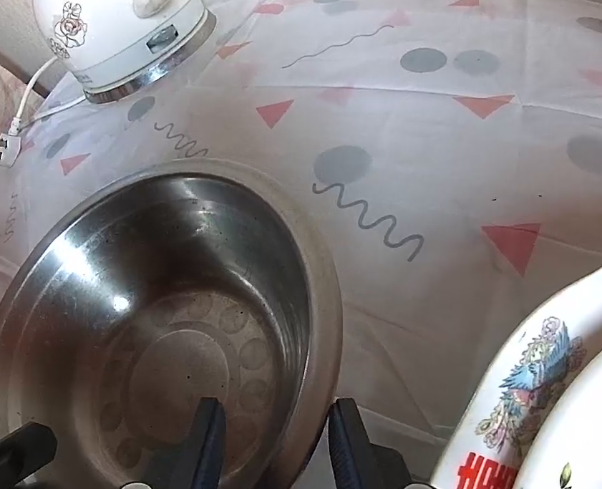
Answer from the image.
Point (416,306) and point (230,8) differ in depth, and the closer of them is point (416,306).
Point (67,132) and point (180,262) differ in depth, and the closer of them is point (180,262).
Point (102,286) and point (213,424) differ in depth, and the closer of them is point (213,424).
